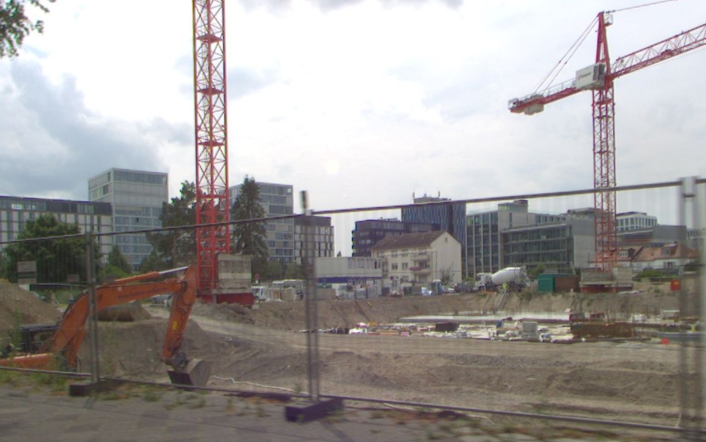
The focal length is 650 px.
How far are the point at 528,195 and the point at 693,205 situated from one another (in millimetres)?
1221

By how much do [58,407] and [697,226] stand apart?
657 cm

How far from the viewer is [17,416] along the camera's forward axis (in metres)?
6.59

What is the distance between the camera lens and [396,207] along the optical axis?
605cm

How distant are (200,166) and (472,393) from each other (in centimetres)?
3965

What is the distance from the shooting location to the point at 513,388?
26207mm

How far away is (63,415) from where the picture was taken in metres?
6.69

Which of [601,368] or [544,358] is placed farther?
[544,358]

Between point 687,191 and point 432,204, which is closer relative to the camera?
point 687,191

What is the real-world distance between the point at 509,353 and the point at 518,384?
401cm

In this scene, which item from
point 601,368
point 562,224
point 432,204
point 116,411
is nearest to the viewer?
point 562,224

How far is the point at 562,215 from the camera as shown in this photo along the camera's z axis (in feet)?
17.4

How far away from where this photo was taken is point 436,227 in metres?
5.83

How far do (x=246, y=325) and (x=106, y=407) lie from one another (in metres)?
37.8

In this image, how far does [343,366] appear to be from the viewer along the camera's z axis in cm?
3064

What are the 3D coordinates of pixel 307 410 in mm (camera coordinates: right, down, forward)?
(-1634, 6590, 23047)

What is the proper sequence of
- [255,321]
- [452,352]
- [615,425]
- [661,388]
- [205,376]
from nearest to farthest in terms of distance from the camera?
1. [615,425]
2. [661,388]
3. [205,376]
4. [452,352]
5. [255,321]

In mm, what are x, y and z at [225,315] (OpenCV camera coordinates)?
(-9561, 6799, 48625)

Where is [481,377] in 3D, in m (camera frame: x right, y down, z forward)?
(5.53, 6.47, 27.42)

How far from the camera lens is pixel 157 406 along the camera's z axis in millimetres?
7069

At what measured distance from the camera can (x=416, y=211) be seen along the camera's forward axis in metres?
5.87

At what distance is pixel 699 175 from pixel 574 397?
22.3 meters

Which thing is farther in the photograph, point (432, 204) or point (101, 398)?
point (101, 398)
